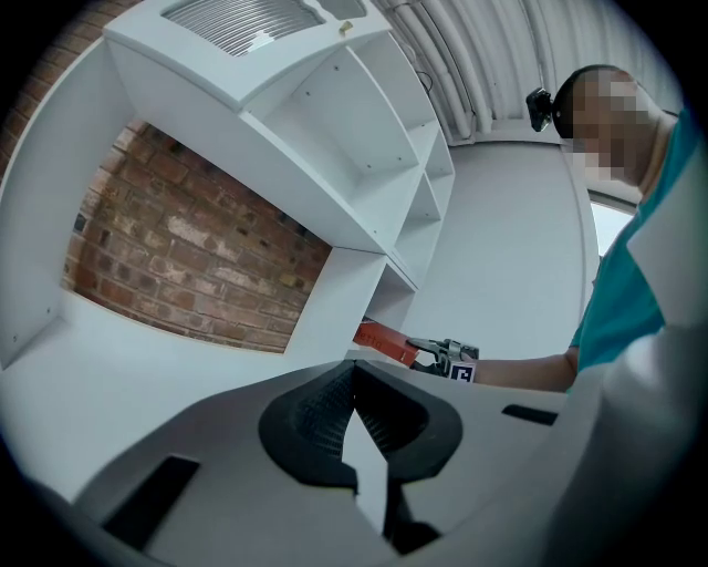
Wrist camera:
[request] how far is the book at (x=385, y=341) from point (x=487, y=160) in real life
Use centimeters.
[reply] 158.6cm.
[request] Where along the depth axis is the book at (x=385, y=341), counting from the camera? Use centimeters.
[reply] 39.2cm.
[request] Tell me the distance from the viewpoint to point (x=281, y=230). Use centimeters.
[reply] 51.0cm.
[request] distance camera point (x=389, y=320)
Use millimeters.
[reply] 637mm.
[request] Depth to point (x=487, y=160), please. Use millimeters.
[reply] 928mm.
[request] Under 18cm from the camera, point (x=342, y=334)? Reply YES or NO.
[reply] NO.
